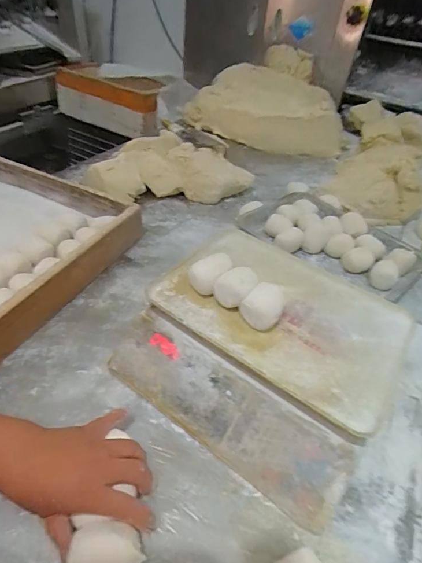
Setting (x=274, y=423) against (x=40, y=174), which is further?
(x=40, y=174)

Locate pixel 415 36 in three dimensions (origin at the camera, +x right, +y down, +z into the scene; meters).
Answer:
(0.798, -0.954, 1.332)

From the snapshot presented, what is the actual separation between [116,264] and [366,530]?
1.817 ft

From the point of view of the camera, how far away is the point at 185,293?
504 millimetres

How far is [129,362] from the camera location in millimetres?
493

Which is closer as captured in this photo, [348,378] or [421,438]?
[348,378]

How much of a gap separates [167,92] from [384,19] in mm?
930

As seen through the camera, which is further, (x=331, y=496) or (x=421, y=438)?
(x=421, y=438)

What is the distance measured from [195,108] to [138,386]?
1055 millimetres

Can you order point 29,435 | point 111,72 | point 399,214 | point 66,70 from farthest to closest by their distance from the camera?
point 111,72, point 66,70, point 399,214, point 29,435

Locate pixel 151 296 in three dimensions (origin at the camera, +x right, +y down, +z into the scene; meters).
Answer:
(-0.085, 0.021, 0.495)

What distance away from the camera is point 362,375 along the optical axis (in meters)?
0.429

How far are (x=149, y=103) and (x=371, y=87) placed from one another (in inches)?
39.67

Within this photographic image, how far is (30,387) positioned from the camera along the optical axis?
47.7 cm

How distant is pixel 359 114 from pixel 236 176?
809 mm

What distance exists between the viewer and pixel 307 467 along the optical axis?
0.393m

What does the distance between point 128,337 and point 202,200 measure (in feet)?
1.541

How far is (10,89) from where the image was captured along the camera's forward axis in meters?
1.627

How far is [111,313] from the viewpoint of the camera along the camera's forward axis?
59.3cm

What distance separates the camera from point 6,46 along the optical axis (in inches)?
67.82

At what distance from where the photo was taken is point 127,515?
346mm

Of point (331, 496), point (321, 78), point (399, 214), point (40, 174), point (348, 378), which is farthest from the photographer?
point (321, 78)

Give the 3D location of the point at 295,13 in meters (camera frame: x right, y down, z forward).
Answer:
(0.348, -1.108, 1.412)
